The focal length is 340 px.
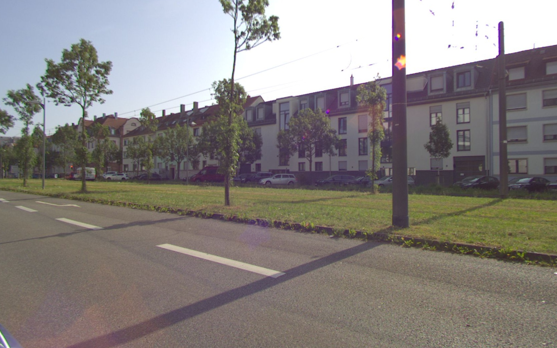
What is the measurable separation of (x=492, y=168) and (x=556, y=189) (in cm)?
1239

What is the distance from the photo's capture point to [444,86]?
3758cm

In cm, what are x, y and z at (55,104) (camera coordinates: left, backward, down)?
(1222, -1860, -371)

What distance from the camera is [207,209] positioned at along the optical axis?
1174 cm

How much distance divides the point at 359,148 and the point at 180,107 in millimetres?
46341

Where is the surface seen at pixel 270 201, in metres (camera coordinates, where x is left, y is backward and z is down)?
(0.34, -15.47, 1.21)

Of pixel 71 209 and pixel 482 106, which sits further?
pixel 482 106

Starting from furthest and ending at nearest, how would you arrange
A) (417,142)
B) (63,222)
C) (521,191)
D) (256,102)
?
(256,102)
(417,142)
(521,191)
(63,222)

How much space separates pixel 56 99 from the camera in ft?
64.7

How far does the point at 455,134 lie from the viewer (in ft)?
120

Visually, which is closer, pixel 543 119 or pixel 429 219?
pixel 429 219

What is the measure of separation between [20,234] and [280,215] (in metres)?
6.45

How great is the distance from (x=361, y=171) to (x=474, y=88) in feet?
49.5

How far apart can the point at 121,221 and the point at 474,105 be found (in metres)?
36.0

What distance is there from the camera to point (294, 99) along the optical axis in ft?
167

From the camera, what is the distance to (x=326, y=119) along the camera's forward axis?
37289 millimetres

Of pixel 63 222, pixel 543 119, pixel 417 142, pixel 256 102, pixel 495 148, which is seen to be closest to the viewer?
pixel 63 222

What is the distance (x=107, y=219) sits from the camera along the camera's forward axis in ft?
35.3

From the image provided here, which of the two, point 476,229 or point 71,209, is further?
point 71,209

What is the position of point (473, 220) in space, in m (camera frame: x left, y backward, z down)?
(-5.09, -9.09, 1.17)

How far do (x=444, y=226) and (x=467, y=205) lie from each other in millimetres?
7649

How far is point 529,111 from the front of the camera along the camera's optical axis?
3231 cm

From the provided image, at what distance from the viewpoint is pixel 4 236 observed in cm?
809
